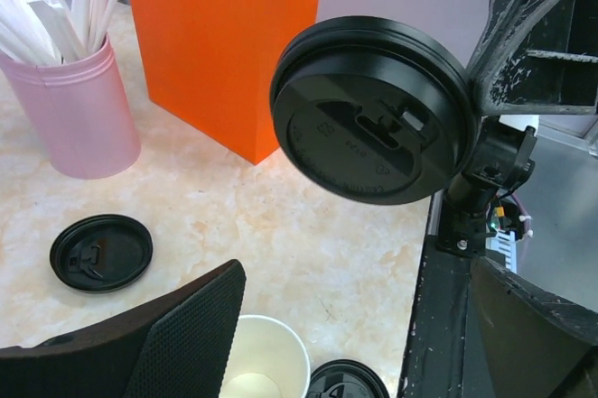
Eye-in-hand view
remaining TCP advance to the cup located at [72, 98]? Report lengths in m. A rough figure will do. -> Approximately 0.27 metres.
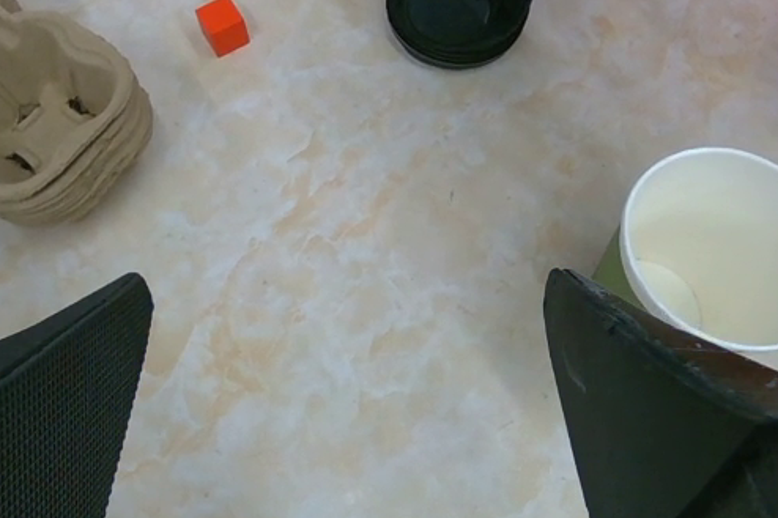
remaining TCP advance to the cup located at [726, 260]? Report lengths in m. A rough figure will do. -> Approximately 0.11 metres.
